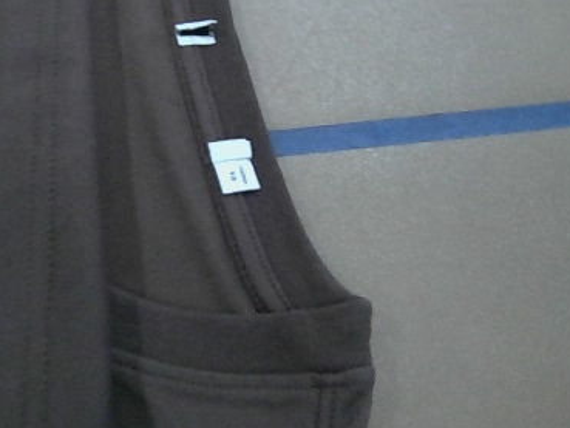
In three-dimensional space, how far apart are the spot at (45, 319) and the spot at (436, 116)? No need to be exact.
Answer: 14 cm
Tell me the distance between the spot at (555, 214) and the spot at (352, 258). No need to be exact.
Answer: 7 cm
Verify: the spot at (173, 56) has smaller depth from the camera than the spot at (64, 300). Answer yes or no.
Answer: no
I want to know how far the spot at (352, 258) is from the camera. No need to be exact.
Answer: 22 cm
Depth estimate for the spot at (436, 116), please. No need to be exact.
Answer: 24 cm
